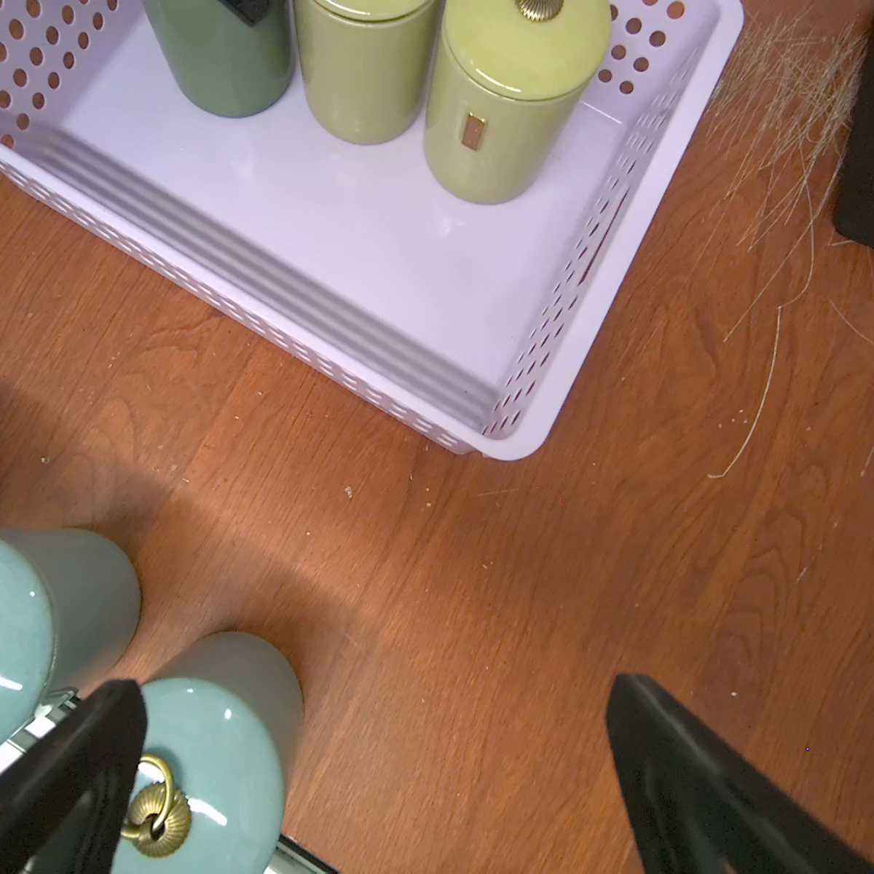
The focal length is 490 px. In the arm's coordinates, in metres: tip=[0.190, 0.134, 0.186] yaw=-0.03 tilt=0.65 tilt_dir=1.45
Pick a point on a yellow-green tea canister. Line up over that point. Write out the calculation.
Yellow-green tea canister: pixel (365, 41)
Spot straight below the gripper: (363, 591)
Error right in the image ≈ -0.004 m
Error up in the image ≈ 0.251 m
Image right, in the arm's axes = (cos(yaw), sin(yaw)) = (cos(-0.03), sin(-0.03)) = (1.000, -0.030)
Image up, in the arm's axes = (-sin(yaw), cos(yaw)) = (0.030, 1.000)
Move = error right · image right + error up · image up = -0.004 · (1.000, -0.030) + 0.251 · (0.030, 1.000) = (0.004, 0.251) m
New position = tip + move = (0.190, 0.134) + (0.004, 0.251) = (0.194, 0.385) m
Distance to move = √(0.004² + 0.251²) = 0.251 m
Lined up to begin with (within 0.02 m)? 0.251 ≥ 0.02, so no
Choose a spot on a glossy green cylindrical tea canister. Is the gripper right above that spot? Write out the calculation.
Glossy green cylindrical tea canister: pixel (521, 52)
Spot straight below the gripper: (363, 591)
Error right in the image ≈ 0.066 m
Error up in the image ≈ 0.229 m
Image right, in the arm's axes = (cos(yaw), sin(yaw)) = (cos(-0.03), sin(-0.03)) = (1.000, -0.030)
Image up, in the arm's axes = (-sin(yaw), cos(yaw)) = (0.030, 1.000)
Move = error right · image right + error up · image up = 0.066 · (1.000, -0.030) + 0.229 · (0.030, 1.000) = (0.073, 0.227) m
New position = tip + move = (0.190, 0.134) + (0.073, 0.227) = (0.263, 0.361) m
Distance to move = √(0.073² + 0.227²) = 0.238 m
Lined up (within 0.02 m)? 0.238 ≥ 0.02, so no
